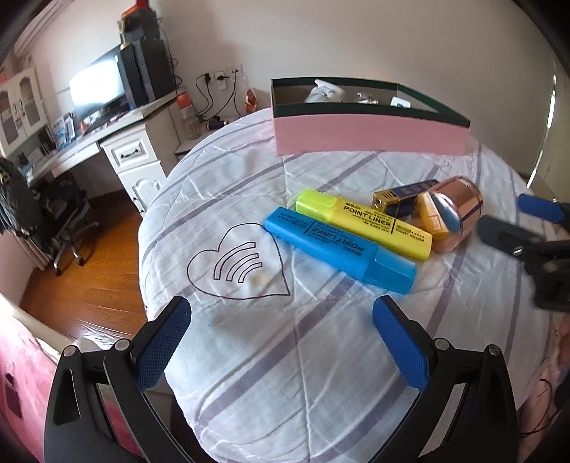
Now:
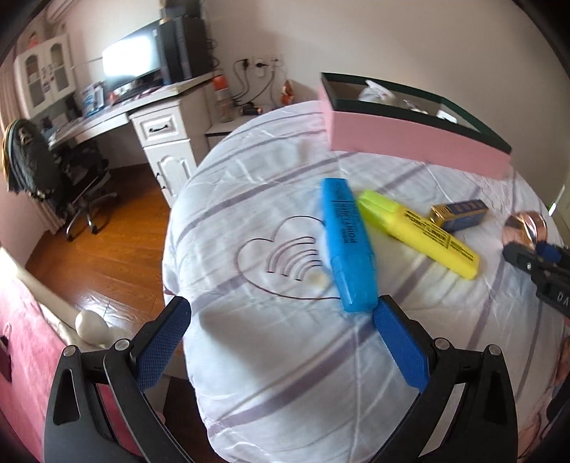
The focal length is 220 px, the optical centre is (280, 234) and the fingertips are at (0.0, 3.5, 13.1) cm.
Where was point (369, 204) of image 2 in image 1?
[306, 203]
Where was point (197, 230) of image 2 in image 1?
[156, 250]
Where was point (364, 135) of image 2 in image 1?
[310, 135]
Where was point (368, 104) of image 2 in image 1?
[311, 105]
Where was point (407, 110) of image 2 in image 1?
[354, 104]
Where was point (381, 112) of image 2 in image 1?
[326, 110]
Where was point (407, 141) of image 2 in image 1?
[353, 134]
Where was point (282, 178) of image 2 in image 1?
[229, 190]
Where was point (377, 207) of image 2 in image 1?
[315, 204]
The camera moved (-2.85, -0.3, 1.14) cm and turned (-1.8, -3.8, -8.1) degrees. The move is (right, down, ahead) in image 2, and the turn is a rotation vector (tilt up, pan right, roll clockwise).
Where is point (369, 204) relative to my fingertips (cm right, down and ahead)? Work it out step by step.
Same point in image 1: (306, 203)
Lens distortion: too large to triangulate
Estimated depth ≈ 14.0 cm
Right of the camera ≈ 6.1 cm
Down from the camera ≈ -2.1 cm
Offset = (right, down, depth) − fingertips = (6.1, -2.1, 14.0) − (0.0, 3.5, 13.1) = (6.1, -5.6, 0.9) cm
Would the fingertips close on that exact spot? no
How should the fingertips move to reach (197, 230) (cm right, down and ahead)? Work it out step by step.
Same point in image 1: (156, 250)
Lens distortion: too large to triangulate
Estimated depth ≈ 14.7 cm
Right of the camera ≈ -5.8 cm
Down from the camera ≈ -0.3 cm
Offset = (right, down, depth) − fingertips = (-5.8, -0.3, 14.7) − (0.0, 3.5, 13.1) = (-5.8, -3.8, 1.6) cm
Would the fingertips close on that exact spot? no
